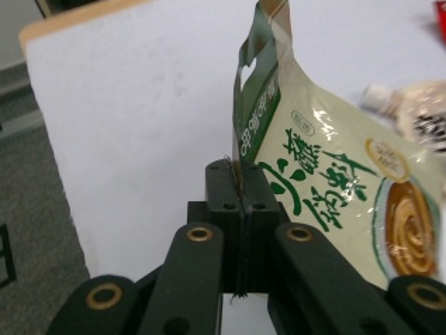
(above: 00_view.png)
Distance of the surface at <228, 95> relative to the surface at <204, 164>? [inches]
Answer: 3.1 inches
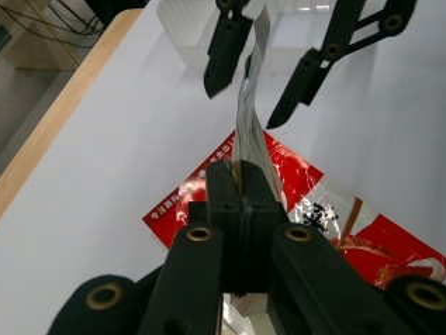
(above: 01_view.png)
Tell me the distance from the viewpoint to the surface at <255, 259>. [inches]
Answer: 3.3 inches
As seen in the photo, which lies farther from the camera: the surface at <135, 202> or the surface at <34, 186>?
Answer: the surface at <34, 186>
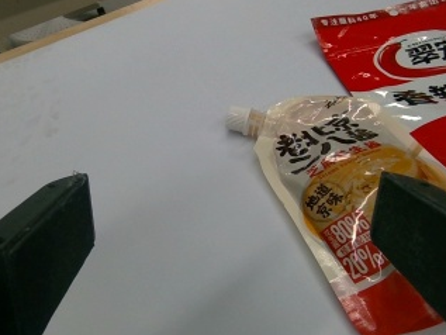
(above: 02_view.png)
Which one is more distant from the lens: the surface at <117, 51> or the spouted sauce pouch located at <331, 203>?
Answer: the surface at <117, 51>
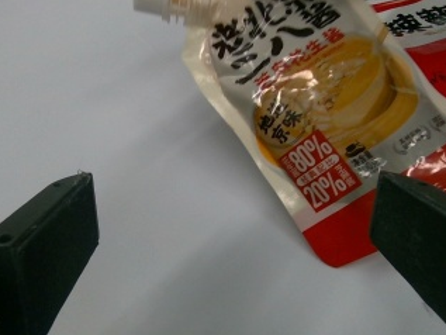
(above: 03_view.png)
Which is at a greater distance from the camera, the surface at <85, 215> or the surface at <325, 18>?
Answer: the surface at <325, 18>
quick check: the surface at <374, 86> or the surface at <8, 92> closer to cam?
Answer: the surface at <374, 86>
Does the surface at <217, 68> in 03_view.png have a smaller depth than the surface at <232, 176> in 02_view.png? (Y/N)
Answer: Y
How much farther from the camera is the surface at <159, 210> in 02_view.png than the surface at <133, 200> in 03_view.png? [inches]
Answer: 1.1 inches
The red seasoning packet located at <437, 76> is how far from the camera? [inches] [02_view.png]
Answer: 9.6 inches
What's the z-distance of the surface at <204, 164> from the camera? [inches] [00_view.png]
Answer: 9.0 inches
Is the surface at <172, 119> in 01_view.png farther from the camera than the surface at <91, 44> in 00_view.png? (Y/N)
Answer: Y
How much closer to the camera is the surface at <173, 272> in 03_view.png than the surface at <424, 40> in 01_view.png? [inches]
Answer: 8.6 inches
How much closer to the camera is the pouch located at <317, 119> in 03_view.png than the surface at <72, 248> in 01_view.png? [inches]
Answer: 7.4 inches
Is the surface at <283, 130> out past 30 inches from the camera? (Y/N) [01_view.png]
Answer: N
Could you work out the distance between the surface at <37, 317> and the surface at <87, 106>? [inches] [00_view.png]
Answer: 29.1 inches
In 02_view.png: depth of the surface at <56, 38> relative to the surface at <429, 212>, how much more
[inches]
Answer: 13.9 inches
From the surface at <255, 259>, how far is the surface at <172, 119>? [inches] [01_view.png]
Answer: 13.2 inches
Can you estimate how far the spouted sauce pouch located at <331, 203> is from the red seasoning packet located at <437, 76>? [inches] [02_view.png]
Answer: 6.1 inches
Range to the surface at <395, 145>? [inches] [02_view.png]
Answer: 7.3 inches
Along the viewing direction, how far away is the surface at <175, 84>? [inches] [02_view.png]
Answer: 11.2 inches
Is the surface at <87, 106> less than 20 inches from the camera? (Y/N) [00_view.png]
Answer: Y
